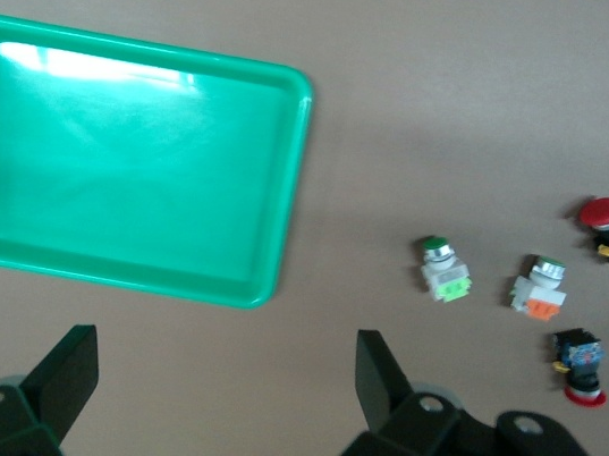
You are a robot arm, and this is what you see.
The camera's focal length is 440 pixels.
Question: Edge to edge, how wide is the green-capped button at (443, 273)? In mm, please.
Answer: 43 mm

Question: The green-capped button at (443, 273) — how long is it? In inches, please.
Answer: 2.7 in

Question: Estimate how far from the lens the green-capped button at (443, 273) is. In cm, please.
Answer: 45.8 cm

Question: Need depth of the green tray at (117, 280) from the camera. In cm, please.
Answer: 46.5 cm

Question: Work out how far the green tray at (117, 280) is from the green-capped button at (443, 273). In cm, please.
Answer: 34.4 cm

